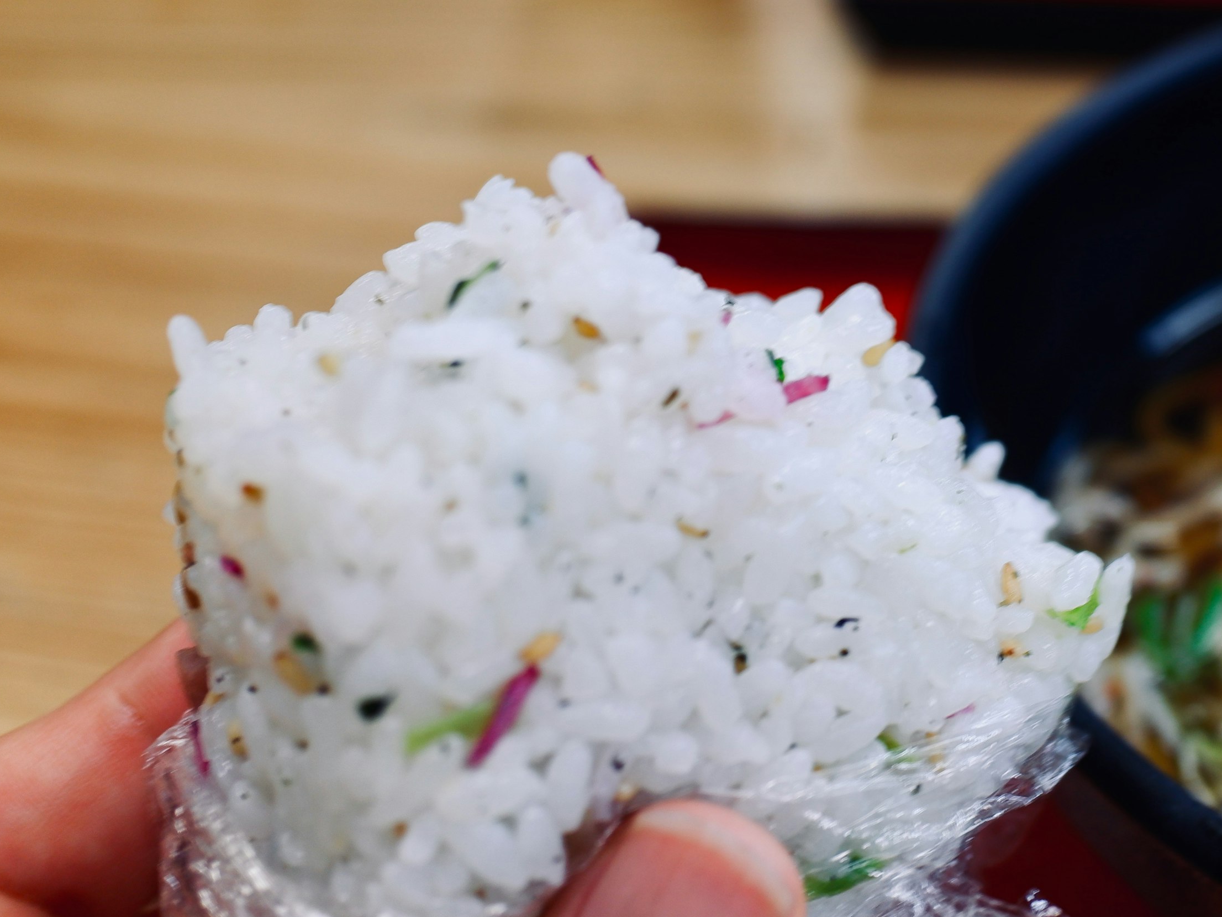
1. I'm curious how wide the white rice at (608, 554) is. Answer in m. Leave out the unit.
0.075
